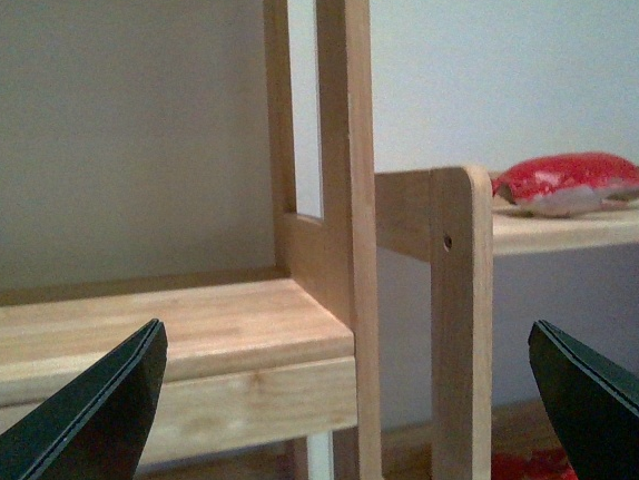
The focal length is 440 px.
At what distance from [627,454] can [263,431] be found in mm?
270

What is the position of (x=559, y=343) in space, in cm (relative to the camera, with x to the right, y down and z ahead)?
(4.9, 2.1, 9.1)

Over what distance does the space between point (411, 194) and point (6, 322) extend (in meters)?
0.390

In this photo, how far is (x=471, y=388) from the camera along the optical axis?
361 mm

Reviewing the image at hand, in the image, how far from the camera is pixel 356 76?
28.8cm

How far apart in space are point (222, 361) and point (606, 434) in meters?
0.251

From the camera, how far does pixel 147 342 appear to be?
8.9 centimetres

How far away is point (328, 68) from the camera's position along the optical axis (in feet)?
1.038

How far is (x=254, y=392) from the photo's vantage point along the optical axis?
303mm

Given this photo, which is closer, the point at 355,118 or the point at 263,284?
the point at 355,118

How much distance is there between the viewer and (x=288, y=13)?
1.595 feet

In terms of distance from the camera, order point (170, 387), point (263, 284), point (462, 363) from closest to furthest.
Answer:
point (170, 387) < point (462, 363) < point (263, 284)

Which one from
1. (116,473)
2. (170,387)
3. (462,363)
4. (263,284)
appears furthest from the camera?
(263,284)

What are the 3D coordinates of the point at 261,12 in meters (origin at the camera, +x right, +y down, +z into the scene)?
(-0.076, -0.295, 0.567)

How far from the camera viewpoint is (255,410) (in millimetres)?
305

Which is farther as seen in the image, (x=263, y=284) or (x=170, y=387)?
(x=263, y=284)

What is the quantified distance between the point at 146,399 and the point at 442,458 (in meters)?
0.404

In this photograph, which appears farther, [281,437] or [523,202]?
[523,202]

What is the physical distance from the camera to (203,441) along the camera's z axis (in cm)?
29.8

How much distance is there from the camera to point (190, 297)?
1.461 ft

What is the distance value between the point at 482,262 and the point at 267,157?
1.125ft

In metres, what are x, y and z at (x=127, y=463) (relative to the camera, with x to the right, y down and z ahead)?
(-0.037, 0.043, 0.084)

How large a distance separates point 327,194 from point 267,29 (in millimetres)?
305
